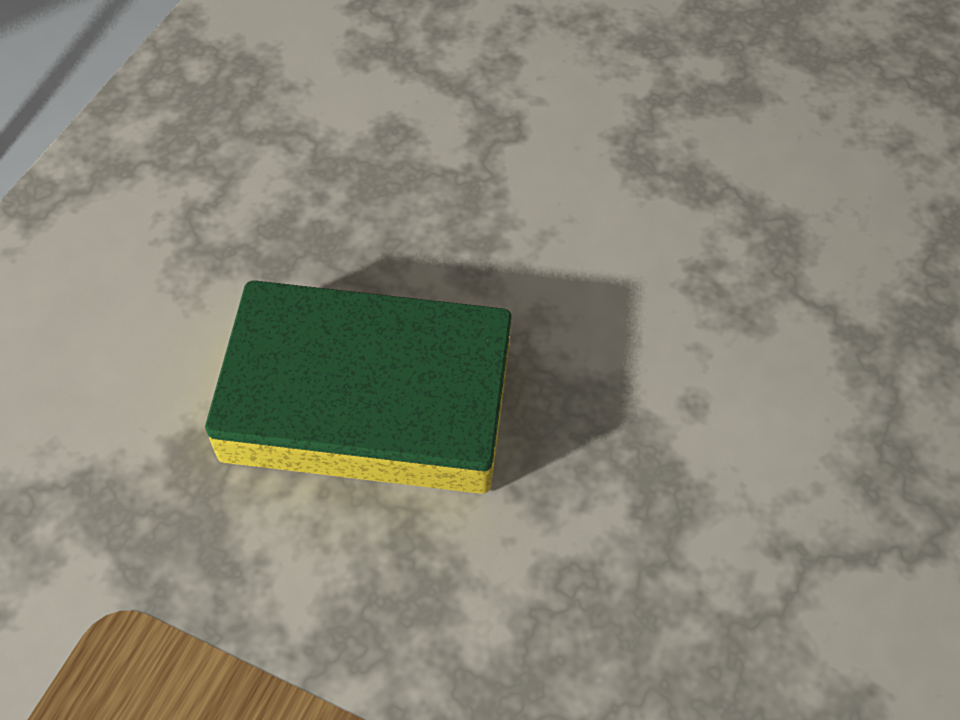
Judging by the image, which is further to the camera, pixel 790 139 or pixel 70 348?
pixel 790 139

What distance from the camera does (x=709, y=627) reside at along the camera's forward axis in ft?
1.236

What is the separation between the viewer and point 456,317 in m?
0.409

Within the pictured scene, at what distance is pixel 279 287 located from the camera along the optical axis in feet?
1.359

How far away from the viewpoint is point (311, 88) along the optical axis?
1.642 ft

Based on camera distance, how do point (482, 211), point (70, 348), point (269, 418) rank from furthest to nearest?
point (482, 211) → point (70, 348) → point (269, 418)

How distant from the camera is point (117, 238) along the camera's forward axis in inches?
17.94

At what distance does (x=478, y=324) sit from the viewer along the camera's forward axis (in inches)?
16.04

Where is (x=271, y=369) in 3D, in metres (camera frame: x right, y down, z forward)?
(-0.073, 0.003, 0.396)

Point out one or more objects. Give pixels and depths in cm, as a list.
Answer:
- sponge (362, 386): 39.3 cm

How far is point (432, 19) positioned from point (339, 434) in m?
0.233

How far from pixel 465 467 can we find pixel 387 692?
0.254 feet

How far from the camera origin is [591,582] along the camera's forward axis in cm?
38.4

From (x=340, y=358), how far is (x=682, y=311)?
0.450 ft

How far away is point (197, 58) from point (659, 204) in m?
0.218

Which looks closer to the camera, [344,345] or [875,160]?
[344,345]

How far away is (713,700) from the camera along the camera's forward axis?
0.364m

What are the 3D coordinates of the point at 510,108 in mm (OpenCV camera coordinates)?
(13, -111, 496)
